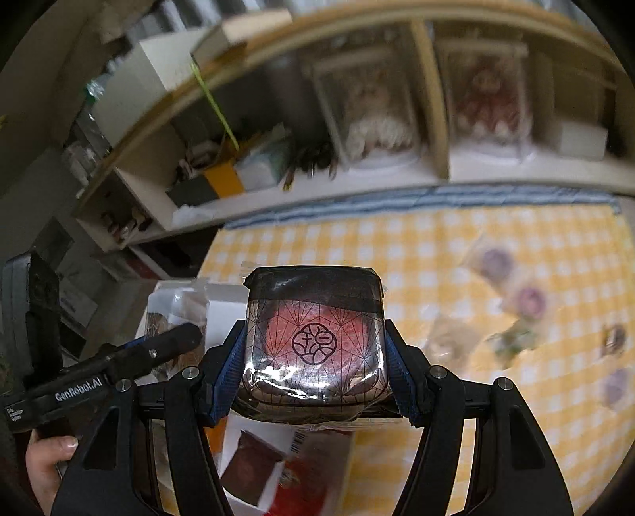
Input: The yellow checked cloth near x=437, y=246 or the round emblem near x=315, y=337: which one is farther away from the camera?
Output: yellow checked cloth
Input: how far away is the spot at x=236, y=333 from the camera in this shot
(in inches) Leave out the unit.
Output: 4.1
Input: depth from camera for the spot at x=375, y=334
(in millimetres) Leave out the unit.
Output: 108
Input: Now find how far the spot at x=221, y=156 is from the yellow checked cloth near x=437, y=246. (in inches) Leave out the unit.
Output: 19.4
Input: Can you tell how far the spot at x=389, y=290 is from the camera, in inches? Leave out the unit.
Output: 10.4
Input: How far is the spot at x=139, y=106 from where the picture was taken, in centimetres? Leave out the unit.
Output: 28.6
